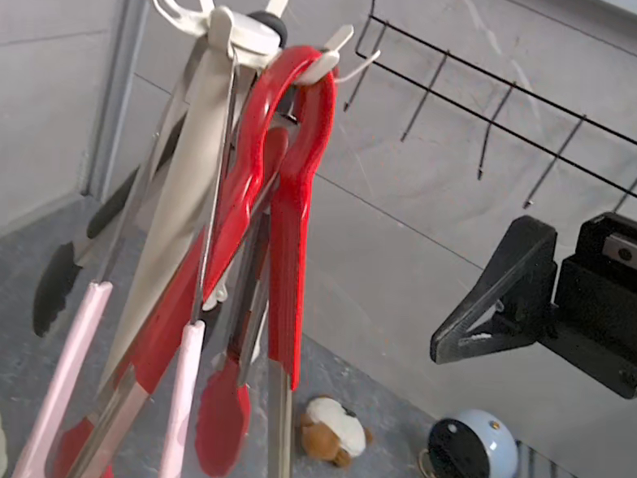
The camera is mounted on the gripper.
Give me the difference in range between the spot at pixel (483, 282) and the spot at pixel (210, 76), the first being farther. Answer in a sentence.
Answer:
From the camera, the spot at pixel (483, 282) is more distant than the spot at pixel (210, 76) by 9.3 cm.
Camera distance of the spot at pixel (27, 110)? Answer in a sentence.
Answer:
Along the camera's viewing axis, the spot at pixel (27, 110) is 64.3 cm out.
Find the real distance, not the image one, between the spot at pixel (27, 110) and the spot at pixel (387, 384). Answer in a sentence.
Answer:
The straight-line distance between the spot at pixel (27, 110) and the spot at pixel (387, 384) is 61.6 cm.
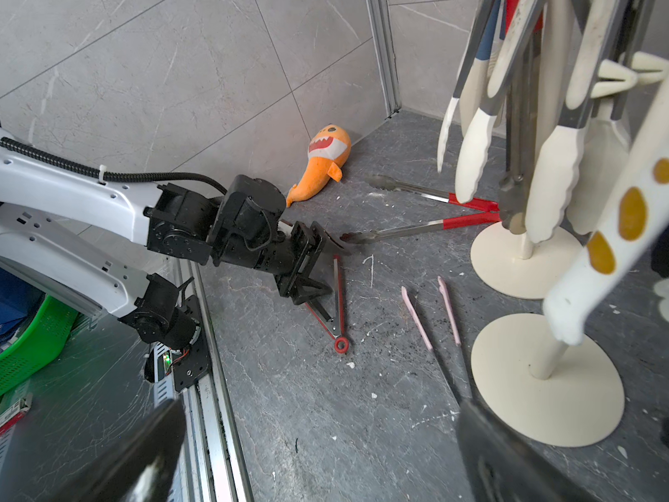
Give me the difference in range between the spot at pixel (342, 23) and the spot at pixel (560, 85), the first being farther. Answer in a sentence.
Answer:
From the camera, the spot at pixel (342, 23) is more distant than the spot at pixel (560, 85) by 47.1 cm.
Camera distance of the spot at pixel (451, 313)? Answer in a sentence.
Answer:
Along the camera's viewing axis, the spot at pixel (451, 313) is 40.5 cm out.
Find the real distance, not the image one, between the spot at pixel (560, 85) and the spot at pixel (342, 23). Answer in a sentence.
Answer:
The straight-line distance between the spot at pixel (560, 85) and the spot at pixel (342, 23) is 64.1 cm.
